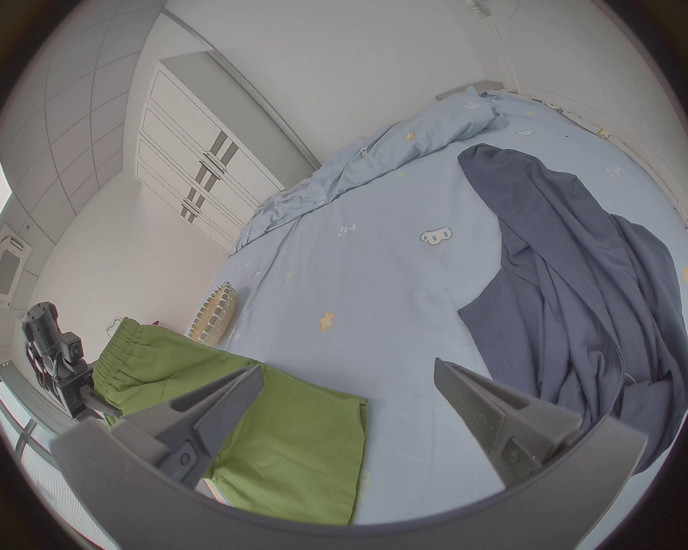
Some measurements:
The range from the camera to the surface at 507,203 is 0.21 m.
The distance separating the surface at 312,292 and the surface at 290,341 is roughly 0.11 m.
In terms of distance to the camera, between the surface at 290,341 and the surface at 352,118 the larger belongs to the surface at 352,118.
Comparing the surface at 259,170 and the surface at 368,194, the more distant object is the surface at 259,170.
